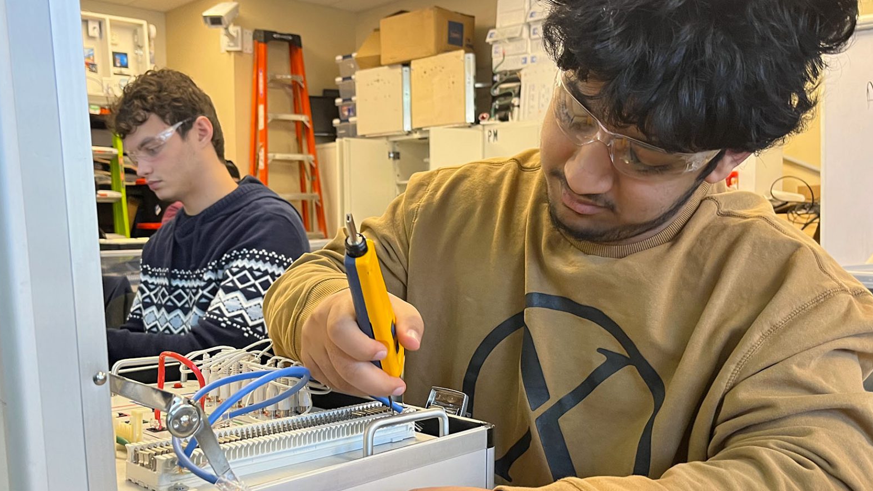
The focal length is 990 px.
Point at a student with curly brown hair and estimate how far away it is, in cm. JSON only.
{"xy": [203, 231], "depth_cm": 185.6}
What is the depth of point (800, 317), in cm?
104.9
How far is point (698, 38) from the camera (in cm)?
103.5
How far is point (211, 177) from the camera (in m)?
1.923
